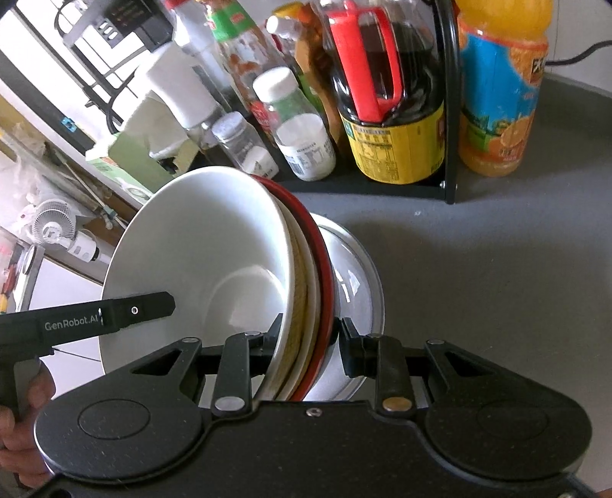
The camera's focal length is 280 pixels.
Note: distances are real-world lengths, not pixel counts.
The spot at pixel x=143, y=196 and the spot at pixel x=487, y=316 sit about 45 cm from each other.
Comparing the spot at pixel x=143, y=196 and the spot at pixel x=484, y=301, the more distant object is the spot at pixel x=143, y=196.
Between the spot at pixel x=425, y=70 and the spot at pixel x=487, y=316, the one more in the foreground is the spot at pixel x=425, y=70.
